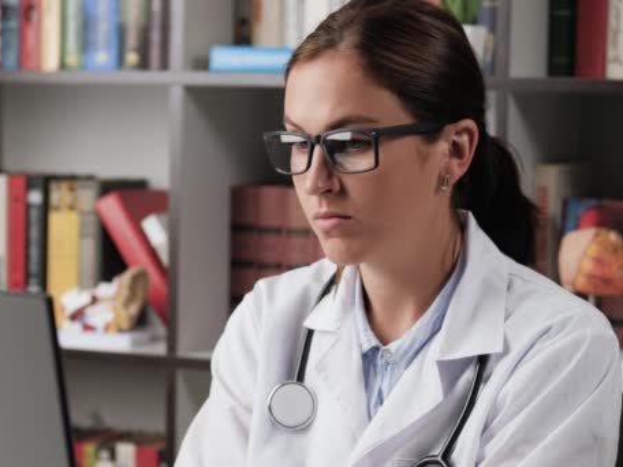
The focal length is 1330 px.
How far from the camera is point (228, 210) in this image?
2.56 meters

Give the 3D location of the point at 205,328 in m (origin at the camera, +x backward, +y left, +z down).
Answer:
(-2.50, 0.20, 0.18)

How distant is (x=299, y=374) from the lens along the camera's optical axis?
5.37 ft

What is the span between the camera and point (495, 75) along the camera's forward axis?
228 centimetres

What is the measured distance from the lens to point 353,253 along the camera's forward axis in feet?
4.84

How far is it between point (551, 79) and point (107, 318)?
0.95 metres

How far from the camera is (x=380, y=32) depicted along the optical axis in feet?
4.91

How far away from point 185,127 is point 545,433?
3.83 feet

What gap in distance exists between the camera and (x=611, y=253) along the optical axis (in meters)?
2.22

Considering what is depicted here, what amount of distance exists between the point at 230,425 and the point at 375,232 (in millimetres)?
343

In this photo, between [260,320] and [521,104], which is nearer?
[260,320]

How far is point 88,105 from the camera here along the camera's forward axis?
9.53 feet

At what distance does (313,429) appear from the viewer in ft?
5.26

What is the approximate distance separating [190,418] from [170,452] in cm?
7

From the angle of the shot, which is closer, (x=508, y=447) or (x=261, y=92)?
(x=508, y=447)

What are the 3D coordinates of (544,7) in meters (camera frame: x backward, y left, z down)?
(-2.40, -0.42, -0.40)

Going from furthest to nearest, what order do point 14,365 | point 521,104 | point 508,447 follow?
point 521,104 > point 508,447 > point 14,365

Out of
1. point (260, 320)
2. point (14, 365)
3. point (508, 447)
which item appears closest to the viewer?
point (14, 365)

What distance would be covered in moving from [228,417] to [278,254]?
2.93ft

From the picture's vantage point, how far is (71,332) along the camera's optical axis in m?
2.56

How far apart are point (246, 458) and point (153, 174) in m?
1.31

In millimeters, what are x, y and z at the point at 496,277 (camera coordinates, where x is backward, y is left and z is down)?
(-1578, -218, 52)

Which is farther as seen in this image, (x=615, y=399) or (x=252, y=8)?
(x=252, y=8)
